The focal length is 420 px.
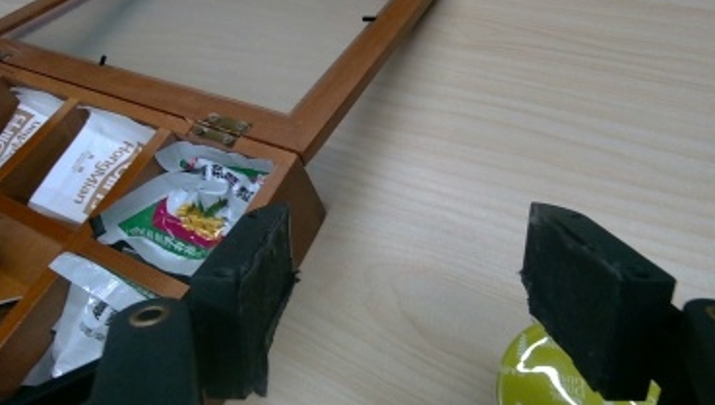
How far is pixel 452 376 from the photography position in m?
0.167

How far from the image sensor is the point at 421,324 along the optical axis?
17.9 cm

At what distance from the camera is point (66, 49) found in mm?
328

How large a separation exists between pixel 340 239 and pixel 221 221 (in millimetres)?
59

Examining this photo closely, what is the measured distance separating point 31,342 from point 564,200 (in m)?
0.229

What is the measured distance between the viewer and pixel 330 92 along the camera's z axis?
0.650ft

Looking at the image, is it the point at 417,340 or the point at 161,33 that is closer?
the point at 417,340

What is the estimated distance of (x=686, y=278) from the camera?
16.8 cm

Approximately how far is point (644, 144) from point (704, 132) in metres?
0.029

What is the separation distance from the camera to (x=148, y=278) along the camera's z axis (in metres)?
0.154

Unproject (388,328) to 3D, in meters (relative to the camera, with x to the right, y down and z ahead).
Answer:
(0.013, 0.054, 0.181)

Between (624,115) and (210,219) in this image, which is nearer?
(210,219)

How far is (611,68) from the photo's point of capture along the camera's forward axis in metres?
0.228

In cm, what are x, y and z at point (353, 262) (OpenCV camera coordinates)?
(-0.2, 2.8, 19.9)

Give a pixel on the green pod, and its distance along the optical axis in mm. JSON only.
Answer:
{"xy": [553, 398], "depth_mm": 126}

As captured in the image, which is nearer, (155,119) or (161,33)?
(155,119)

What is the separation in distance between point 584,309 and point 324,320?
13.1 centimetres

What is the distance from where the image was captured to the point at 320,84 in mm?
203
